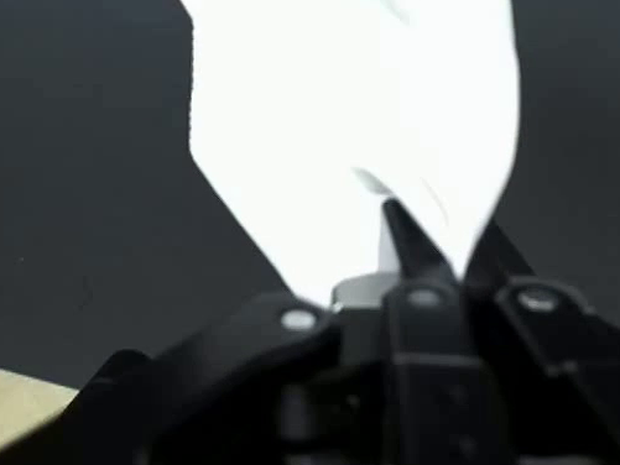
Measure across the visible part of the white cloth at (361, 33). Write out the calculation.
True size ≈ 6.2 cm
Edges: (193, 43), (512, 25)
Size in pixels = √((512 − 193)² + (43 − 25)²) = 320 px
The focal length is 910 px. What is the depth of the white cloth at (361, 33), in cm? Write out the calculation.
Distance from the camera = focal length × true size / size in pixels = 910 × 6.2 / 320 = 17.6 cm
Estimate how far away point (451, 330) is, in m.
0.119
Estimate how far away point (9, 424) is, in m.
1.505
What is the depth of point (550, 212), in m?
0.464
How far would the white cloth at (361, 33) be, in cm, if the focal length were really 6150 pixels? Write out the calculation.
Distance from the camera = focal length × true size / size in pixels = 6150 × 6.2 / 320 = 119.2 cm
